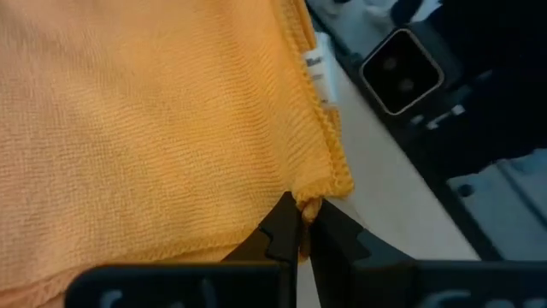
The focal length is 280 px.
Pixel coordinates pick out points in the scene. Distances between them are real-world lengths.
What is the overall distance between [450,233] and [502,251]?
0.153 ft

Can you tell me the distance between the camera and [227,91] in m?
0.142

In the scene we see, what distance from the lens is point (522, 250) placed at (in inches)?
7.84

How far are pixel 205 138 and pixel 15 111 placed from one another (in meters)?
0.075

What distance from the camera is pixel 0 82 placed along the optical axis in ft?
0.366

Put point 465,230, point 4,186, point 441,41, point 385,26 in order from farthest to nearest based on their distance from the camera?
1. point 385,26
2. point 465,230
3. point 441,41
4. point 4,186

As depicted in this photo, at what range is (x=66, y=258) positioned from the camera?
98 mm

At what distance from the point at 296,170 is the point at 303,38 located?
60mm

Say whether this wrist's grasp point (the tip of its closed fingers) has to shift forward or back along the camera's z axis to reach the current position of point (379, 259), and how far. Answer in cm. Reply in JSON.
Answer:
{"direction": "back", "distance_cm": 5.1}

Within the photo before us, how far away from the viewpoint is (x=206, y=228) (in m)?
0.115

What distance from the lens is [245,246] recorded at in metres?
0.064

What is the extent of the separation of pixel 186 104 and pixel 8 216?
0.079m

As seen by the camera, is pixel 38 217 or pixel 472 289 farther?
pixel 38 217

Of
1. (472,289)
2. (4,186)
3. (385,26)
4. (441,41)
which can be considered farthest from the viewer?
(385,26)

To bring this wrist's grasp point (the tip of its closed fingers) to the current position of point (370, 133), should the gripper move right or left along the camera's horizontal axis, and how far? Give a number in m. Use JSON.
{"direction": "right", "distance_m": 0.054}

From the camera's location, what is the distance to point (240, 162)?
5.08 inches

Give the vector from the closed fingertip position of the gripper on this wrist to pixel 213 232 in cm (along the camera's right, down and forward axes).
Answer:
(-3.6, 1.2, 0.5)

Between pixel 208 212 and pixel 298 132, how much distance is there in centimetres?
5.1

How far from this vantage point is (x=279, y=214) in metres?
0.084

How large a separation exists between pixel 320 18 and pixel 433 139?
0.408 feet

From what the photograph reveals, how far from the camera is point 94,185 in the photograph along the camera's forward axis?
0.363 ft

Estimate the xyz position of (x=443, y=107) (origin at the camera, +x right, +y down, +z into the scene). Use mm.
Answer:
(108, -32, 178)

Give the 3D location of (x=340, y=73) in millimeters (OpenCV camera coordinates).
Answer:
(47, -61, 200)

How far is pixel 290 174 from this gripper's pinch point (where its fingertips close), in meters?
0.015

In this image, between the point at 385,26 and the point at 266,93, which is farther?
the point at 385,26

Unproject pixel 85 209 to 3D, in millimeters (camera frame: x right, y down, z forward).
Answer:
(-74, 20, 106)

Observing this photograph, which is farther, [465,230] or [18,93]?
[465,230]
